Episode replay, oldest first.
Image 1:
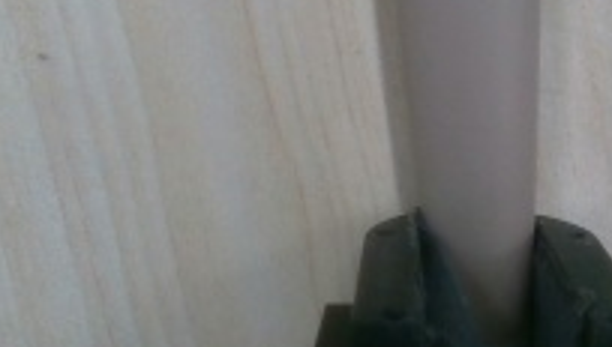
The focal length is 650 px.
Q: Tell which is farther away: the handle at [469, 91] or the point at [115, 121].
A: point at [115, 121]
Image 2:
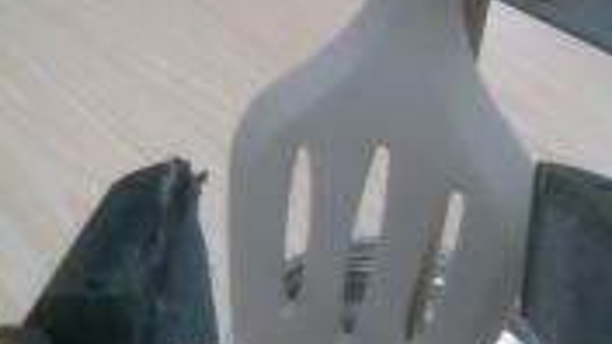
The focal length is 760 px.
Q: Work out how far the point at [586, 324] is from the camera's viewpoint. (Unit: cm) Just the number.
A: 8.8
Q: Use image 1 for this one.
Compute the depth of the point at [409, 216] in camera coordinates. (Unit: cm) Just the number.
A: 10.6
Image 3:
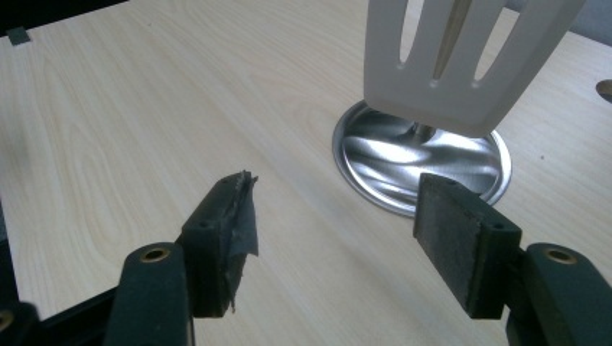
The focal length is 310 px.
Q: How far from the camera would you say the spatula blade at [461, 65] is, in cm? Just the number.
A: 13.0
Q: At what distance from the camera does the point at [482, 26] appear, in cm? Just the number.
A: 12.1
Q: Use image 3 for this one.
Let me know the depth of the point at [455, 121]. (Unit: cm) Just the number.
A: 14.2
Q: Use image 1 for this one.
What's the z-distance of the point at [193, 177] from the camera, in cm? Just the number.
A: 12.2
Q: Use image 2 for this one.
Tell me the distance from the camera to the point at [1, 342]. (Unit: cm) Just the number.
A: 6.8
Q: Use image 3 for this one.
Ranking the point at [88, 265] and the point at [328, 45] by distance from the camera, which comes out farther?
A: point at [328, 45]
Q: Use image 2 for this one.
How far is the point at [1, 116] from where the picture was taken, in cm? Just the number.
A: 45.2
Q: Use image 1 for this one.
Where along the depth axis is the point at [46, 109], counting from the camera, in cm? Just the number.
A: 12.3
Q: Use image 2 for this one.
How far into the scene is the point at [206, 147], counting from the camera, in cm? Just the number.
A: 43.9
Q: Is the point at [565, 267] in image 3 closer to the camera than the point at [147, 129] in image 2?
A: yep
